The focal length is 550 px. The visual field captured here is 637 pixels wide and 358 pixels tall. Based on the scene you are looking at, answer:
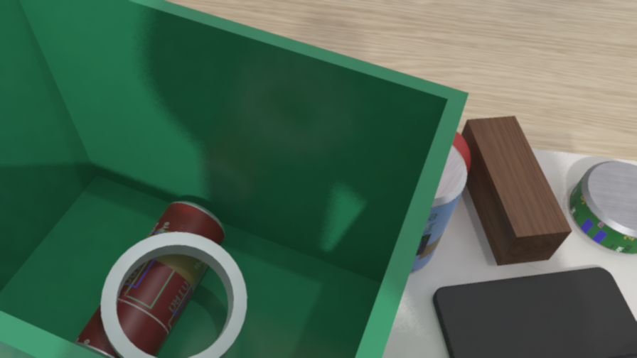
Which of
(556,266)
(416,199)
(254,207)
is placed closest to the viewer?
(416,199)

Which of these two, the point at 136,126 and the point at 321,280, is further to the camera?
the point at 321,280

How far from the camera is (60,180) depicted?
1.512 feet

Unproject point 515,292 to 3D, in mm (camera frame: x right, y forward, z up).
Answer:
(163, 456, -94)

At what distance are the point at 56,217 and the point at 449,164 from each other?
0.333 meters

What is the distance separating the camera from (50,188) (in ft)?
1.486

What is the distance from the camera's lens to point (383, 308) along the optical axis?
21.4 centimetres

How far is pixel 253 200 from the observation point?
43.7 cm

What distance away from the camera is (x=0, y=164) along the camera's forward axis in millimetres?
391

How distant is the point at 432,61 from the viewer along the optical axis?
1729 millimetres

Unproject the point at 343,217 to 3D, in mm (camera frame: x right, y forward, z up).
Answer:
(18, 406, -28)

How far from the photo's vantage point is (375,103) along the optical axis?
0.308 m

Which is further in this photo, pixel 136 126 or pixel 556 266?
pixel 556 266

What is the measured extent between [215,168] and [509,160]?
10.14 inches

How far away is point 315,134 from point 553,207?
234 millimetres

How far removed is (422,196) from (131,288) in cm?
23.9

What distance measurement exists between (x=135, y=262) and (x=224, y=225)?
0.406 ft

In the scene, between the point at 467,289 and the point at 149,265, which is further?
the point at 467,289

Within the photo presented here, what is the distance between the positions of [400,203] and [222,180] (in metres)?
0.146

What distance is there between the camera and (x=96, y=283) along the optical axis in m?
0.445

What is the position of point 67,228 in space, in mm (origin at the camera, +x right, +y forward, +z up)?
(-217, 474, -43)

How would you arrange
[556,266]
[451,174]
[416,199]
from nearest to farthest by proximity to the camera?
[416,199] → [451,174] → [556,266]

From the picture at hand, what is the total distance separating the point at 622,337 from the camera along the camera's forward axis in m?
0.437
